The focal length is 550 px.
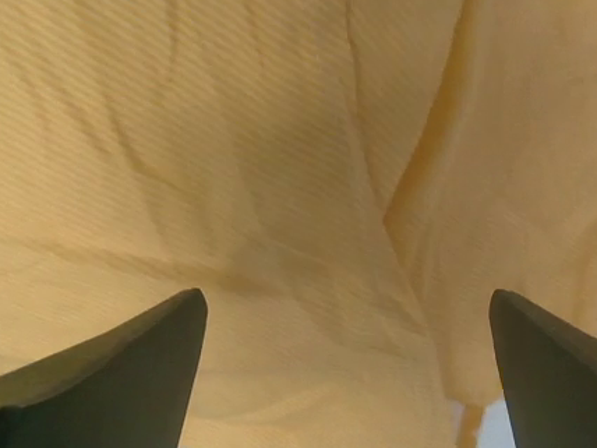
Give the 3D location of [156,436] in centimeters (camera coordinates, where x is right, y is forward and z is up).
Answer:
(-3.1, 11.9, -4.6)

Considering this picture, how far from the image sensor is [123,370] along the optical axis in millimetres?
101

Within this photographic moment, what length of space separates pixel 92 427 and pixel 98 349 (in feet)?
0.055

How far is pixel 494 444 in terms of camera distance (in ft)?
1.027

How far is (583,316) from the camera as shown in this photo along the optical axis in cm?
25.8

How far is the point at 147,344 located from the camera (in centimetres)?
11.3

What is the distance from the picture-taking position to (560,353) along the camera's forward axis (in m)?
0.096

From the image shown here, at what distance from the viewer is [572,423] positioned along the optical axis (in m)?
0.091

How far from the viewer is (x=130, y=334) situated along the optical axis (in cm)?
11.1

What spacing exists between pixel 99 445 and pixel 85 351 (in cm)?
1.9

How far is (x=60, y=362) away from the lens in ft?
0.323

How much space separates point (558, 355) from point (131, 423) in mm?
82

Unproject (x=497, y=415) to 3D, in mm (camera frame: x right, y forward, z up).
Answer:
(117, 306, -113)

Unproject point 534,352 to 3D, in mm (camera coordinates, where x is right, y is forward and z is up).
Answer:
(50, 110, -27)

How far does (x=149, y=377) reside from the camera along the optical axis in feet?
0.372
